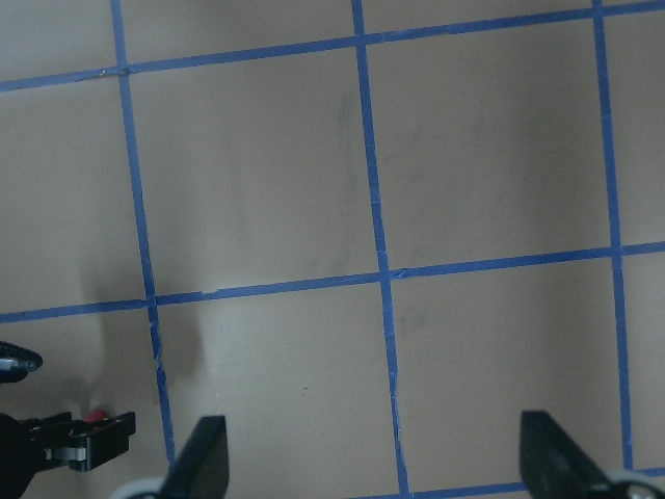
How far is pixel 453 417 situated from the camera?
19.83 inches

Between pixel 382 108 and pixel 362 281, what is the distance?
0.574 feet

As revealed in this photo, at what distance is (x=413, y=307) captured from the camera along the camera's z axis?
49.6cm

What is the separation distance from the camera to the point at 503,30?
473 mm

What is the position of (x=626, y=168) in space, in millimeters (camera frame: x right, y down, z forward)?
(292, -82, 481)

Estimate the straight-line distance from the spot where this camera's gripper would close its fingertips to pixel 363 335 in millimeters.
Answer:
341

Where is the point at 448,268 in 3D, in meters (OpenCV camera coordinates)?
(0.117, 0.018, 0.493)

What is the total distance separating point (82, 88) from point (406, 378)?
445mm

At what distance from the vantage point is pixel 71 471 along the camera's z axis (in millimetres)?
517

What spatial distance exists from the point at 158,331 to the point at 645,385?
20.03 inches

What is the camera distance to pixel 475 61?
47.6 cm

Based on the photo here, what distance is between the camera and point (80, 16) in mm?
481

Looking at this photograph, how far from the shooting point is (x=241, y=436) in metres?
0.510

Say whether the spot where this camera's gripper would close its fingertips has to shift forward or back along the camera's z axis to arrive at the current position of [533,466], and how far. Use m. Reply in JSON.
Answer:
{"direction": "back", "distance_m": 0.025}

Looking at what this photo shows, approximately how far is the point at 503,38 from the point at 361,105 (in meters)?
0.154

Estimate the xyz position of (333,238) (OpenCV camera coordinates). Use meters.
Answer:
(-0.001, -0.013, 0.493)

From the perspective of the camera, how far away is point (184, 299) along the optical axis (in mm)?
500

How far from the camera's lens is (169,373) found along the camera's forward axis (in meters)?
0.506

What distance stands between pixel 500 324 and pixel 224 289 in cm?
28.6

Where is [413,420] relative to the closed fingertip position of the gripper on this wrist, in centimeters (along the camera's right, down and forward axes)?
(7.1, 11.9, 34.4)

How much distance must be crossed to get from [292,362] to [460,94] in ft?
1.054

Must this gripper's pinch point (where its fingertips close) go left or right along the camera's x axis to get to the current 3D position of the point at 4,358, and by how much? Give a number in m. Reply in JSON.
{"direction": "left", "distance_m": 0.271}
